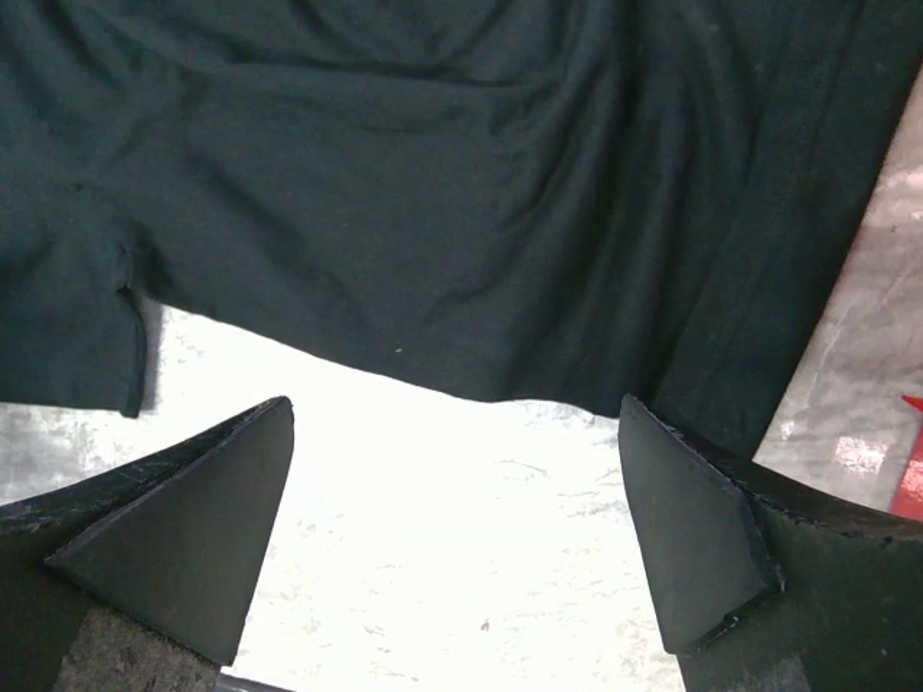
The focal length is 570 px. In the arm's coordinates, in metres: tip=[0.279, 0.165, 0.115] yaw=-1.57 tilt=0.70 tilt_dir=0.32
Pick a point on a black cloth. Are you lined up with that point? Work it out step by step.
Black cloth: pixel (581, 202)
Where the gripper would land, going straight down: (522, 338)
Gap right in the image ~ 0.023 m
Gap up in the image ~ 0.056 m
Image right, in the arm's axes = (cos(yaw), sin(yaw)) = (cos(-1.57), sin(-1.57)) = (0.001, -1.000)
Image up, in the arm's axes = (-sin(yaw), cos(yaw)) = (1.000, 0.001)
Move = gap right * image right + gap up * image up = 0.023 * (0.001, -1.000) + 0.056 * (1.000, 0.001) = (0.056, -0.023) m
Goal = tip + move = (0.279, 0.165) + (0.056, -0.023) = (0.335, 0.142) m
Length of the move = sqrt(0.056**2 + (-0.023)**2) = 0.061 m
Lined up (within 0.02 m)? 0.061 >= 0.02, so no
